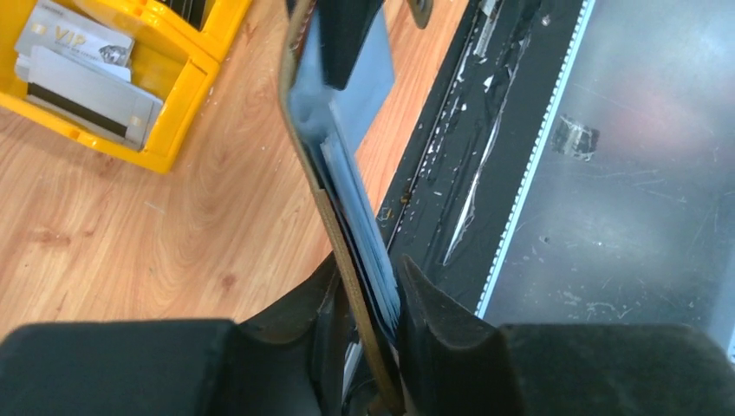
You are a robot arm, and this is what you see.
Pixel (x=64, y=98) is 2 centimeters above the table.
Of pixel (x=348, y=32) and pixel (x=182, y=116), pixel (x=182, y=116) is lower.
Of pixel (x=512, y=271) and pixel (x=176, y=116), pixel (x=512, y=271) is lower.
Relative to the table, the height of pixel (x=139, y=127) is 2 centimeters.
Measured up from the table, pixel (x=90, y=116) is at 2 centimeters.
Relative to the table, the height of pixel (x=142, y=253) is 0 centimeters.
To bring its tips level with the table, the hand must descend 25 centimeters.
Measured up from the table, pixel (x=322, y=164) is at 31 centimeters.
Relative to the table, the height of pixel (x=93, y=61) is 3 centimeters.
